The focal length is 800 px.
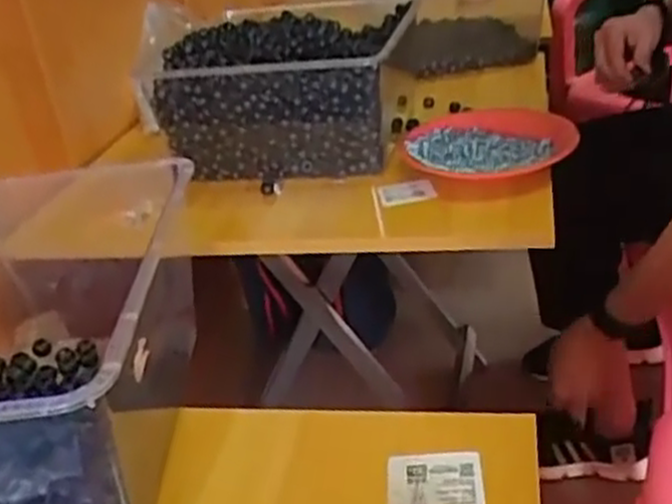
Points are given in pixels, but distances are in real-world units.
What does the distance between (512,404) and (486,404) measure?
0.150 ft

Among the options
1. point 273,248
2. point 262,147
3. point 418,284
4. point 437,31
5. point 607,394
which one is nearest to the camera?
point 273,248

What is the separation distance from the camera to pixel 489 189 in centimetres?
81.5

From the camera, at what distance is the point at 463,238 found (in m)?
0.76

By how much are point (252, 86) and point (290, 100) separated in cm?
4.4

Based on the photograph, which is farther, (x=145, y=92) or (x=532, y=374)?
(x=532, y=374)

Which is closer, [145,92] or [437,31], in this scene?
[145,92]

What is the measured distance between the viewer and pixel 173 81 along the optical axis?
88.8cm

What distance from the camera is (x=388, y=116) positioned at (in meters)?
1.15

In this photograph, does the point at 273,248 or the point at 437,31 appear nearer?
the point at 273,248

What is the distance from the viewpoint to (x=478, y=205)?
2.626 ft

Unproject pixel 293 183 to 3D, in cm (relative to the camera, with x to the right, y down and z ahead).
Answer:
(-4.8, -7.8, 91.2)

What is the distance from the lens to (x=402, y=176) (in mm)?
886

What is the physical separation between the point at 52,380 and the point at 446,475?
1.054 feet

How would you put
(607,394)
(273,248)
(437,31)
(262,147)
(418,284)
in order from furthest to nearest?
1. (418,284)
2. (437,31)
3. (607,394)
4. (262,147)
5. (273,248)

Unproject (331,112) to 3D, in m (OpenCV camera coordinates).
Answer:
(-0.004, -0.152, 0.866)

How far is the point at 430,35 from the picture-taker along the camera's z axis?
1.29 metres

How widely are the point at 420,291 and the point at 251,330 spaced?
0.31 m

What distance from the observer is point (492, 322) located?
1485mm

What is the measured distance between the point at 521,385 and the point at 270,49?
675mm

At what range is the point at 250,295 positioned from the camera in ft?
4.36

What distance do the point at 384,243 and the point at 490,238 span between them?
0.346ft

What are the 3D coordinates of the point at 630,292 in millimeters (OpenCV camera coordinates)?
(310, 42, 829)
